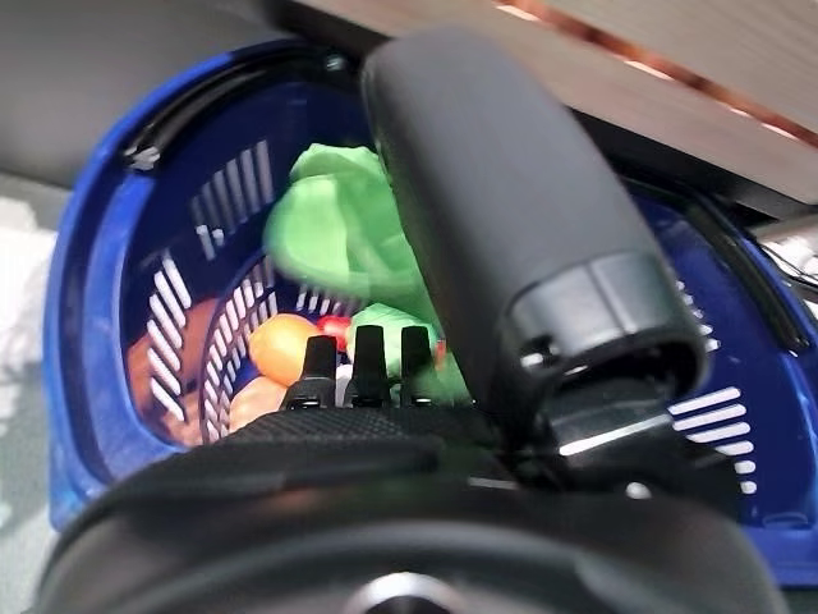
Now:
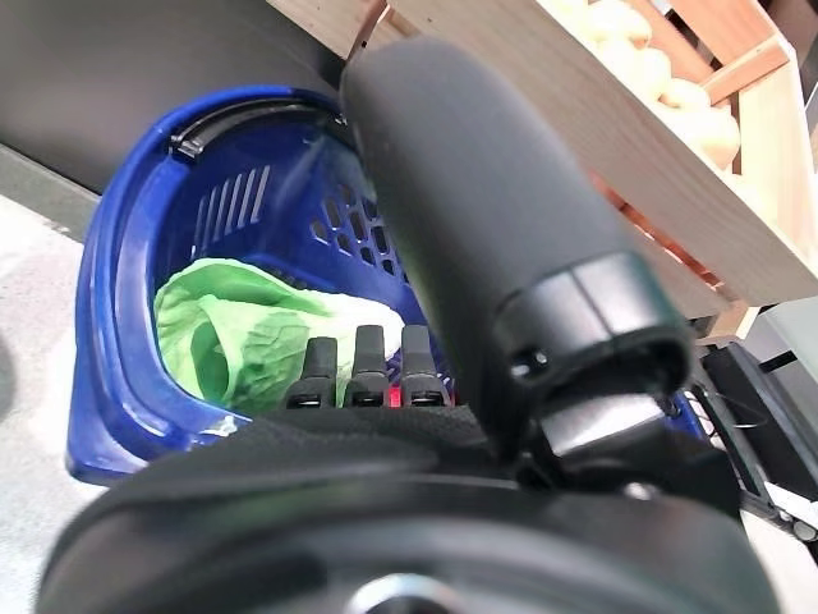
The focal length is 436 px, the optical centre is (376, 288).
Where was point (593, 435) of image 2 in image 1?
moved
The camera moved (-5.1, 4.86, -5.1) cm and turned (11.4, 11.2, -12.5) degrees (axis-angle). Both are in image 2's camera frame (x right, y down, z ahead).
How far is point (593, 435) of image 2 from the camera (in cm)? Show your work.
In image 1: it moved, so can't triangulate
Depth by eye ≈ 5.8 cm
